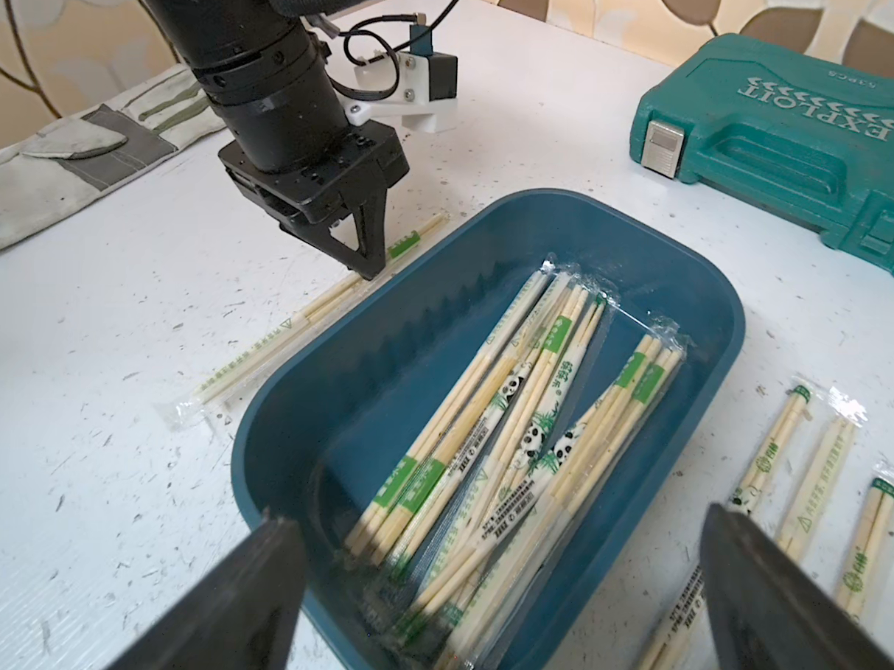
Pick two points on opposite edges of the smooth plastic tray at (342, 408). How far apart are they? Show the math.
True size: about 25.5 cm
Opposite edges: (328, 641), (612, 209)
Size in pixels = sqrt((612 - 328)^2 + (641 - 209)^2) = 517 px
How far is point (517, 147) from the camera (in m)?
0.486
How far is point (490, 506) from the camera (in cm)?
25.6
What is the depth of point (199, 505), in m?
0.266
